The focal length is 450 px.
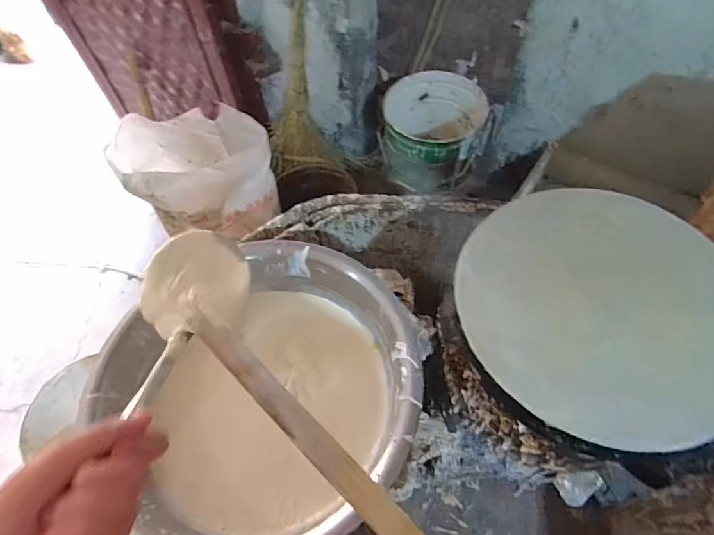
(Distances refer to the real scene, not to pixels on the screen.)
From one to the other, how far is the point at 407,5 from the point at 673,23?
750 millimetres

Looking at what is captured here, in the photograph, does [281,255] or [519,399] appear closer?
[519,399]

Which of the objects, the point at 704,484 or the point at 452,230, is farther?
the point at 452,230

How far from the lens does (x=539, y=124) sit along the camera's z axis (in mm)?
1633

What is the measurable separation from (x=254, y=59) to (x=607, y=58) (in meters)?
1.10

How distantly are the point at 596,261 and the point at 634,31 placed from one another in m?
1.00

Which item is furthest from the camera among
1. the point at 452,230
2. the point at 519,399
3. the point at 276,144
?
the point at 276,144

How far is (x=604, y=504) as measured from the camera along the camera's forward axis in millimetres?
1247

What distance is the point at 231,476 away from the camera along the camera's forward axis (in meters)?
0.73

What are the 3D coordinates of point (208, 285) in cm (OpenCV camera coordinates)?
(-14.0, 1.7, 42.9)

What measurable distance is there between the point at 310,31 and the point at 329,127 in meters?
0.34

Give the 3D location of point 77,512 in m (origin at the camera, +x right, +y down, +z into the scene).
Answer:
(-0.154, 0.136, 0.251)

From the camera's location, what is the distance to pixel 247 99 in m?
1.60

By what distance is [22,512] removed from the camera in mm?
252

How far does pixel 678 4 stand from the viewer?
1.18 metres

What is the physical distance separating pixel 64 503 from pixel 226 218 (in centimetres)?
101.0

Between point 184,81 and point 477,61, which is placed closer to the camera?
point 477,61

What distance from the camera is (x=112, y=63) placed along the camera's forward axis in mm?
1790

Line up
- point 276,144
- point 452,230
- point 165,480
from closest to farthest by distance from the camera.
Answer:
1. point 165,480
2. point 452,230
3. point 276,144

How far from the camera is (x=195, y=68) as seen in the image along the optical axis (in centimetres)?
155.4

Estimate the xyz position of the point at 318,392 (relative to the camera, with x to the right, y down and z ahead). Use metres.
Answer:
(-0.066, 0.214, 0.776)

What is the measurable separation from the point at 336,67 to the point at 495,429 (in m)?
1.24

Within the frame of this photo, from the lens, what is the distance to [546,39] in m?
1.37
